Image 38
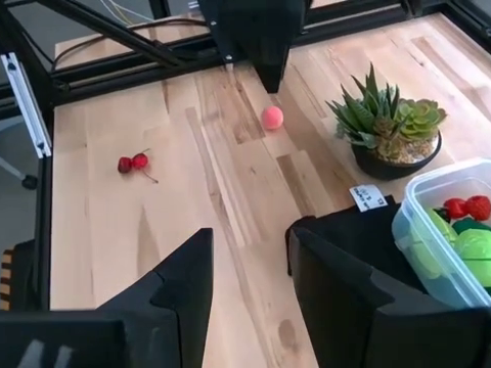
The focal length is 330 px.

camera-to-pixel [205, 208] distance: 430mm
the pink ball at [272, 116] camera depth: 485mm
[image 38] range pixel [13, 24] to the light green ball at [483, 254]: 616mm
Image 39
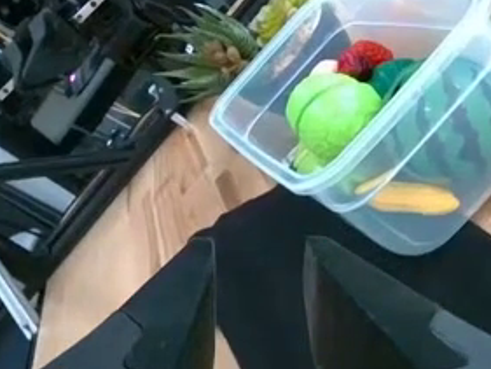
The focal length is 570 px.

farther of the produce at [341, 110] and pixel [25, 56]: pixel [25, 56]
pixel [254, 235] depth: 399mm
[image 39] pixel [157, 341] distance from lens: 66mm
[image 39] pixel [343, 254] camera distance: 98mm
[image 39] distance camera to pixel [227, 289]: 378mm
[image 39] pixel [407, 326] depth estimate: 71mm
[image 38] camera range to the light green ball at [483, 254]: 306mm
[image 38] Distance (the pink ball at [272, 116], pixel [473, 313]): 459mm
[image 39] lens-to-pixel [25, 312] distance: 723mm
